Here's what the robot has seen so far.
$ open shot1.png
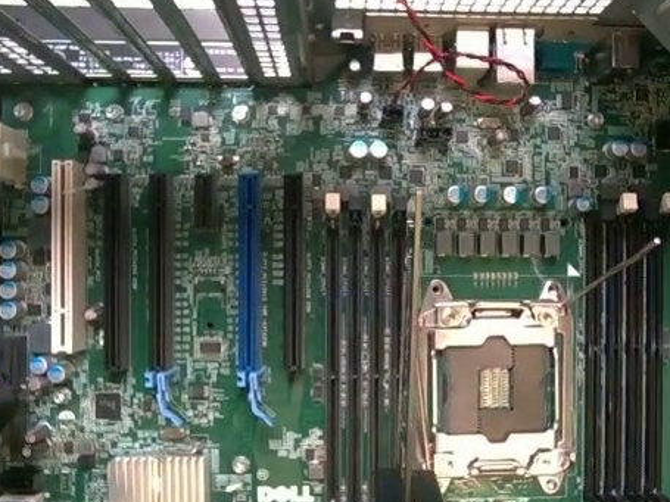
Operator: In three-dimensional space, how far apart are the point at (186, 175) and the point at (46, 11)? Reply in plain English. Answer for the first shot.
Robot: It's about 9.1 centimeters.
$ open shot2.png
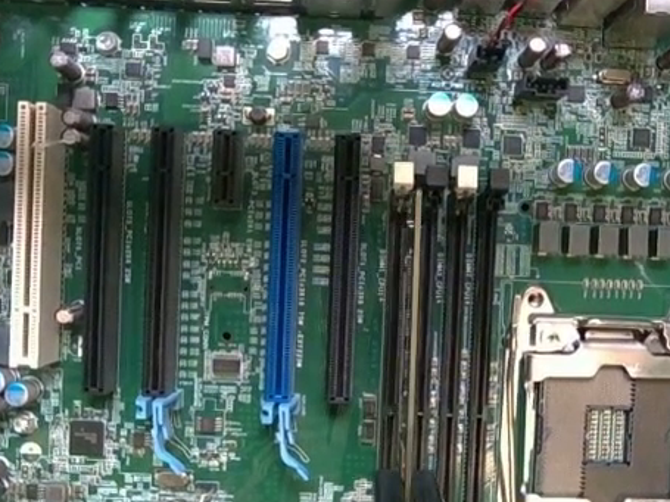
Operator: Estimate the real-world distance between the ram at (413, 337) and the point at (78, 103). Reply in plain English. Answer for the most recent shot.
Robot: Roughly 14.0 centimeters.
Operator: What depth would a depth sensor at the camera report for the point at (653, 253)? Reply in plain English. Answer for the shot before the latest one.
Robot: That's 27.4 centimeters.
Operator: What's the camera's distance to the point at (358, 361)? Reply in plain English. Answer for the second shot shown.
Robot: The camera is 20.4 centimeters from the point at (358, 361).
